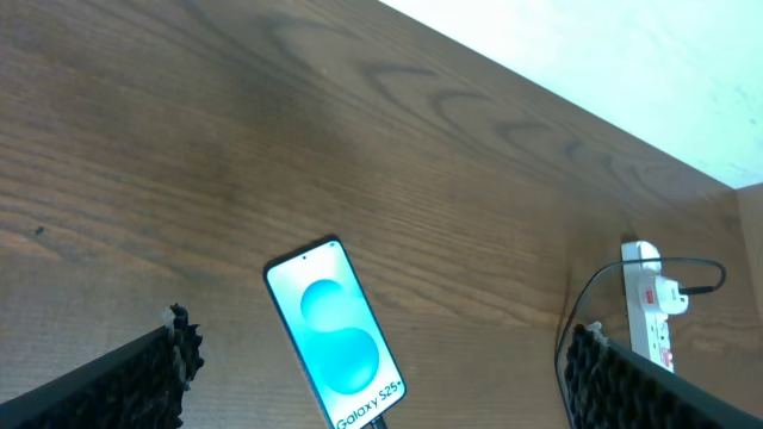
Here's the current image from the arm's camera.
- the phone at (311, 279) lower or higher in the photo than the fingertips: higher
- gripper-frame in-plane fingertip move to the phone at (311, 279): left: 2.5 inches, then down: 4.9 inches
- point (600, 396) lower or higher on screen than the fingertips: lower
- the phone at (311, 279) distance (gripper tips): 9.7 inches
